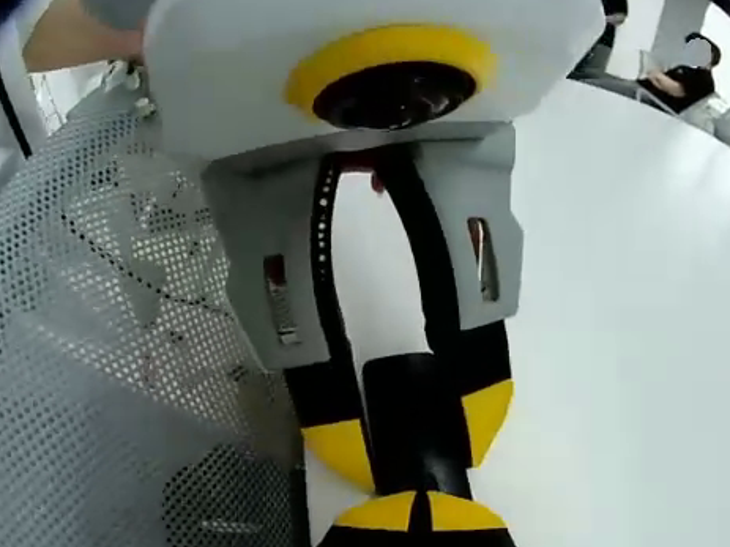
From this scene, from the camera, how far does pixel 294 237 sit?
3.60 inches

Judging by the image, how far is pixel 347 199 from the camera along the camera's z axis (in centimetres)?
25.6

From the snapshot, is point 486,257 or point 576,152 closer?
point 486,257

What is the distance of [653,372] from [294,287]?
20.8 centimetres

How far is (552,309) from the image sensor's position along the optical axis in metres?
0.178

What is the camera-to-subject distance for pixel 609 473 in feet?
0.364

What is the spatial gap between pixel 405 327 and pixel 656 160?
460 millimetres

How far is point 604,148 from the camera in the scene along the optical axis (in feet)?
1.058

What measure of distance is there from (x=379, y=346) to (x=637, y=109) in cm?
77.5

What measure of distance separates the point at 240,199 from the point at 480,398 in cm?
10.6

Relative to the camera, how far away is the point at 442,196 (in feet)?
0.309

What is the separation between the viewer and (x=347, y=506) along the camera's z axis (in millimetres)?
122

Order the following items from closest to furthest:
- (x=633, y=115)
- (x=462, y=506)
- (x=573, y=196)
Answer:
1. (x=462, y=506)
2. (x=573, y=196)
3. (x=633, y=115)

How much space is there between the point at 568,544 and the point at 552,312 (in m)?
0.133

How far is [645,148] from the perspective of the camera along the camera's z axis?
0.343 meters

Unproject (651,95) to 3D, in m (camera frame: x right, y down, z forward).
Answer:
(1.465, -1.108, 1.127)

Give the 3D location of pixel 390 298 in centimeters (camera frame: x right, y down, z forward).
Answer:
(1.5, 1.5, 19.3)

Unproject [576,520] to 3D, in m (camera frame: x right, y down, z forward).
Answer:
(0.097, 0.113, 0.100)

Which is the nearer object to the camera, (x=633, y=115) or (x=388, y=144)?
(x=388, y=144)

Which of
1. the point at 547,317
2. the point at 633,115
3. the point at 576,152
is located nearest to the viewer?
the point at 547,317

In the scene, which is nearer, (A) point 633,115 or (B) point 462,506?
(B) point 462,506

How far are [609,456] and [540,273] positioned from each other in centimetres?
12.3

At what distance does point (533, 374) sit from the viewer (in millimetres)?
153
